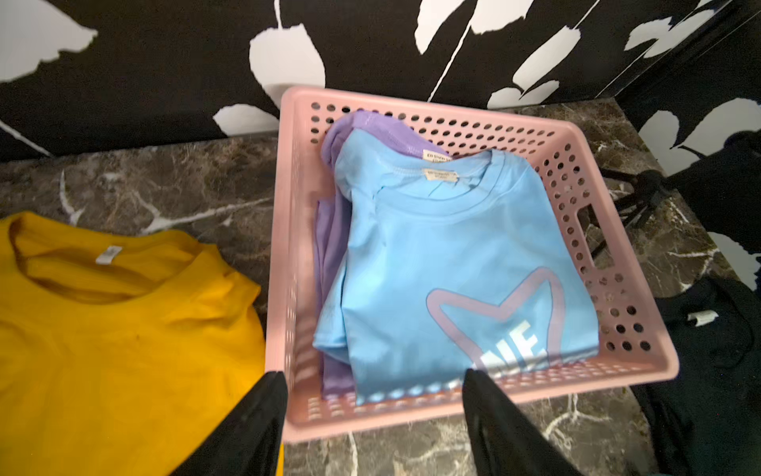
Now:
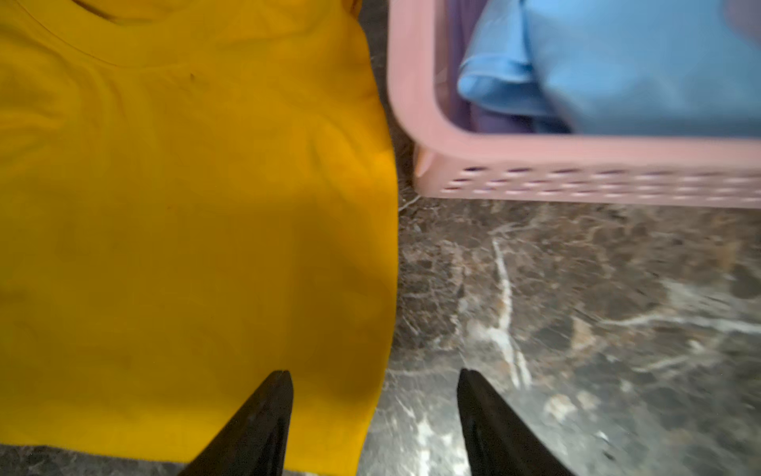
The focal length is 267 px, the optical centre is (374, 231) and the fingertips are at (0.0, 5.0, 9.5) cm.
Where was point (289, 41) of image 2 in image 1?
[215, 324]
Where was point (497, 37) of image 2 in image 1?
[330, 322]
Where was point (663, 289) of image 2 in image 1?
[438, 430]
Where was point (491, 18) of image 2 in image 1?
[327, 311]
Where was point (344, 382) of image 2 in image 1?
out of view
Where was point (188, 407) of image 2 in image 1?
out of view
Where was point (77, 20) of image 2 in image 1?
[41, 300]
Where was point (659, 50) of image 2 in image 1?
[396, 331]
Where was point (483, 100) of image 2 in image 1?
[326, 351]
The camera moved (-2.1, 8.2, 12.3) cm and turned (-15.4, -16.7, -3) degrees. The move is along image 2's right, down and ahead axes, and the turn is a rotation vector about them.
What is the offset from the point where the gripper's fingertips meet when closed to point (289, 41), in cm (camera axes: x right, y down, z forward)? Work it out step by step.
In image 1: (215, 324)
Lens distortion: small, but non-square pixels can throw off triangulation
Depth by eye ≈ 12.2 cm
Right of the camera ≈ -3.9 cm
Down from the camera ≈ -8.2 cm
From the fingertips = (right, down, depth) - fingertips = (-3.9, -8.2, 12.2) - (0.0, 5.0, 9.5) = (-3.9, -13.2, 2.7) cm
Is that point where the fingertips would close? no
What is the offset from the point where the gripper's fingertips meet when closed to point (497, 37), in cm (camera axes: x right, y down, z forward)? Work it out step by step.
In image 1: (330, 322)
Lens distortion: small, but non-square pixels can throw off triangulation
Depth by eye ≈ 10.6 cm
Right of the camera ≈ 4.9 cm
Down from the camera ≈ -7.3 cm
From the fingertips = (right, down, depth) - fingertips = (4.9, -7.3, 10.6) - (0.0, 5.0, 9.5) = (4.9, -12.3, 1.1) cm
Is that point where the fingertips would close? no
